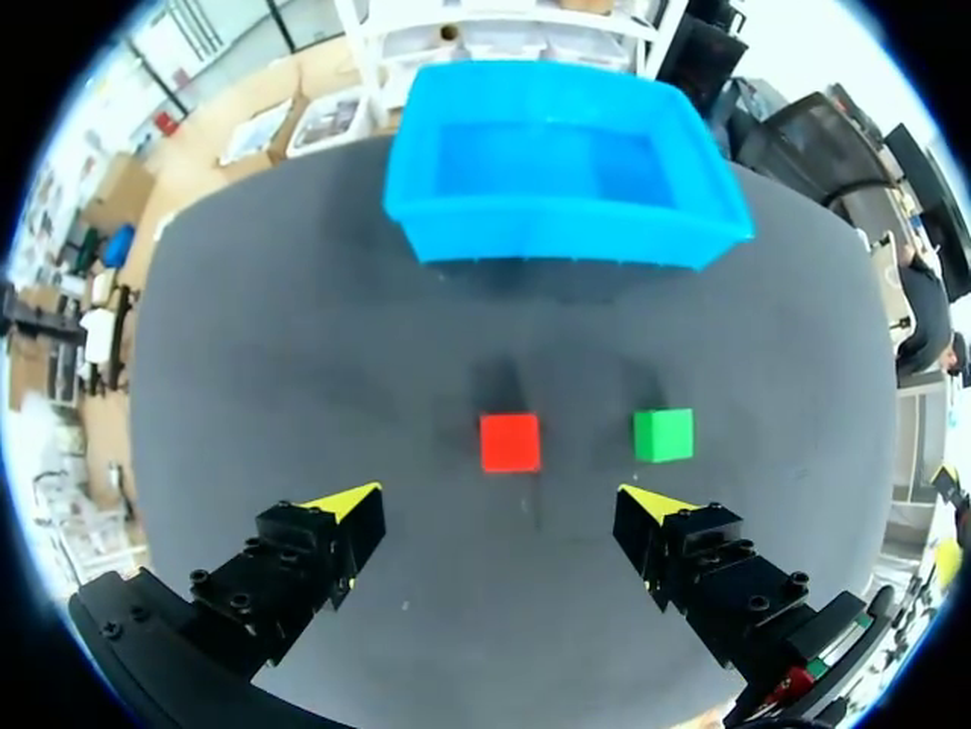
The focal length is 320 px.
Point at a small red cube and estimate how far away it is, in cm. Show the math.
Pixel: (507, 436)
Edge pixels: (508, 415), (511, 473)
Size in the image = √((511 - 508)² + (473 - 415)²) = 58 px
Physical size ≈ 3.1 cm
Depth = focal length · physical size / size in the image = 320 · 3.1 / 58 = 17.1 cm
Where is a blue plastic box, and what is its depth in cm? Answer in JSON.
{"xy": [524, 158], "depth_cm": 22.4}
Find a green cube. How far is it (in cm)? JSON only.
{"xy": [662, 432], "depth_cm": 17.1}
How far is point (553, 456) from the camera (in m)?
0.196
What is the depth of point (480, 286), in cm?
20.9
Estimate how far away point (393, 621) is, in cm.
17.6
